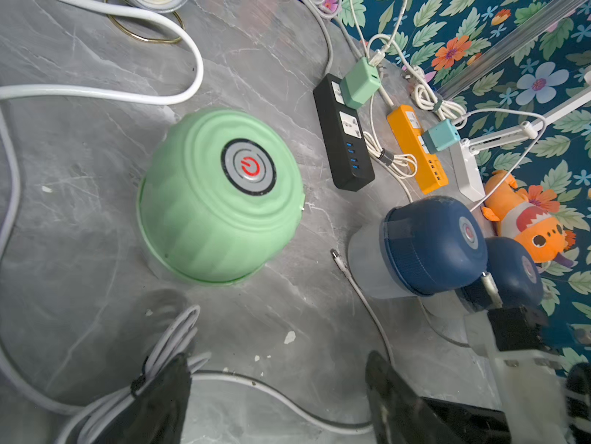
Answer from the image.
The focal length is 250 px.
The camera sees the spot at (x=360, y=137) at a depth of 35.0 centimeters.
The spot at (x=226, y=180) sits 11.1 centimeters from the camera.
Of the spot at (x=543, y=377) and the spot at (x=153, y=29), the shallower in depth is the spot at (x=543, y=377).
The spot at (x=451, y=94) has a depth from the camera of 75.9 centimeters.
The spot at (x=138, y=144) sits 20.3 centimeters from the camera.
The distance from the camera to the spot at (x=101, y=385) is 14.2 centimeters.
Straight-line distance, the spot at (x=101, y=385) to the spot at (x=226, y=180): 14.3 centimeters.
